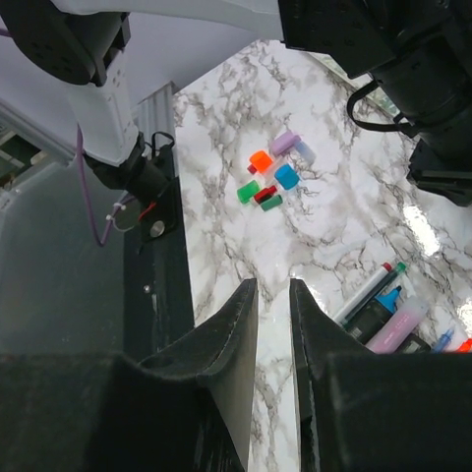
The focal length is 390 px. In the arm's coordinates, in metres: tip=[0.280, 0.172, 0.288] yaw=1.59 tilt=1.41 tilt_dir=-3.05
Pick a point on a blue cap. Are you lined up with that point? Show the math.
Blue cap: at (388, 300)
Going straight down, the gripper lands at: (405, 389)
Gap right in the image ≈ 0.000 m
Gap up in the image ≈ 0.085 m
Image right, in the arm's axes = (cos(yaw), sin(yaw)) = (cos(1.59), sin(1.59)) = (-0.019, 1.000)
Image up, in the arm's axes = (-sin(yaw), cos(yaw)) = (-1.000, -0.019)
Move = gap right × image right + gap up × image up = 0.000 × (-0.019, 1.000) + 0.085 × (-1.000, -0.019) = (-0.085, -0.002) m
Goal = tip + move = (0.280, 0.172) + (-0.085, -0.002) = (0.195, 0.170) m
Length of the move = √((-0.085)² + (-0.002)²) = 0.085 m
Lined up (within 0.02 m)? 0.085 ≥ 0.02, so no
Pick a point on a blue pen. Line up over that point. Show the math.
Blue pen: at (445, 339)
Going straight down, the gripper lands at: (405, 389)
Gap right in the image ≈ 0.046 m
Gap up in the image ≈ 0.040 m
Image right, in the arm's axes = (cos(yaw), sin(yaw)) = (cos(1.59), sin(1.59)) = (-0.019, 1.000)
Image up, in the arm's axes = (-sin(yaw), cos(yaw)) = (-1.000, -0.019)
Move = gap right × image right + gap up × image up = 0.046 × (-0.019, 1.000) + 0.040 × (-1.000, -0.019) = (-0.041, 0.045) m
Goal = tip + move = (0.280, 0.172) + (-0.041, 0.045) = (0.239, 0.217) m
Length of the move = √((-0.041)² + 0.045²) = 0.061 m
Lined up to begin with (within 0.02 m)? 0.061 ≥ 0.02, so no
